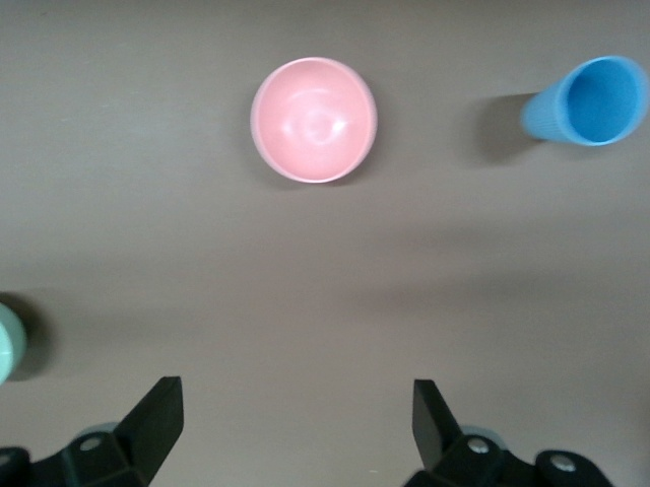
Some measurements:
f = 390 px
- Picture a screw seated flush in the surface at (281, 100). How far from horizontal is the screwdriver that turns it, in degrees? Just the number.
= 44
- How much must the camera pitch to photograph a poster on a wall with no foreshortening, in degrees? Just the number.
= 79
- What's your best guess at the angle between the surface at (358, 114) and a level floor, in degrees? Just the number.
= 50
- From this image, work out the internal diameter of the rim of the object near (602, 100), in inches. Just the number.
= 3
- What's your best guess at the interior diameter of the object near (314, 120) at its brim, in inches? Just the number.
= 5
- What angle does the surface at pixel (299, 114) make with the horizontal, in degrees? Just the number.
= 19
